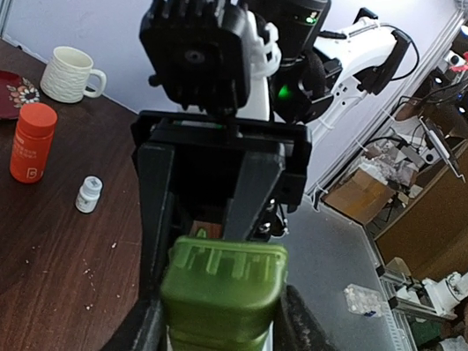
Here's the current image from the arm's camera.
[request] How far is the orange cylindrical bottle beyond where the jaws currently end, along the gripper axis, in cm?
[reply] 23.5cm
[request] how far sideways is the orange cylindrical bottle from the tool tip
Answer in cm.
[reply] left: 22.2cm
